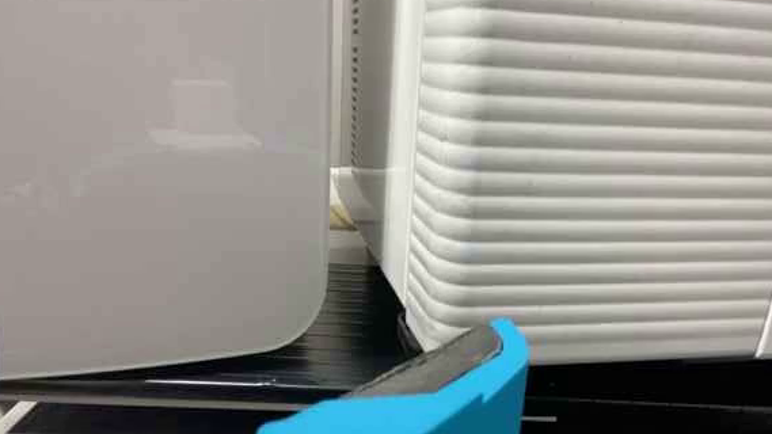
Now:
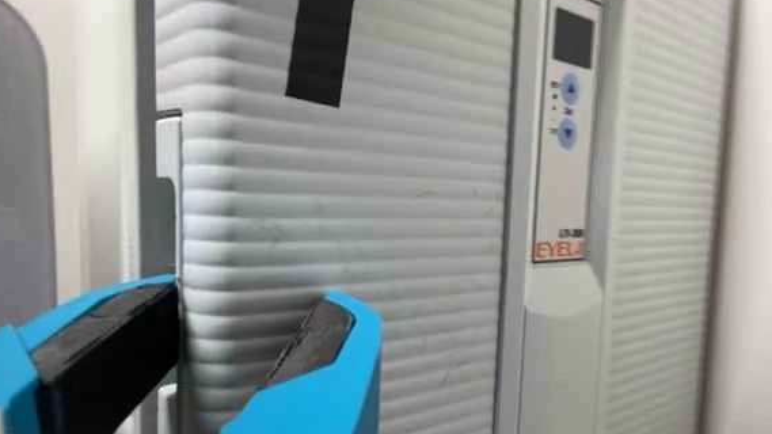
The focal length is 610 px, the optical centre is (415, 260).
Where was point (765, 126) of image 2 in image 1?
out of view
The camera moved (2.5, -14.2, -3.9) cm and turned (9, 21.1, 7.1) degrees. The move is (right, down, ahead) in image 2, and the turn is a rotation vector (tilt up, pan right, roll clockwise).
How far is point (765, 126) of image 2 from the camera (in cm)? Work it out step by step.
In image 1: out of view, so can't triangulate
Estimated depth ≈ 31.9 cm
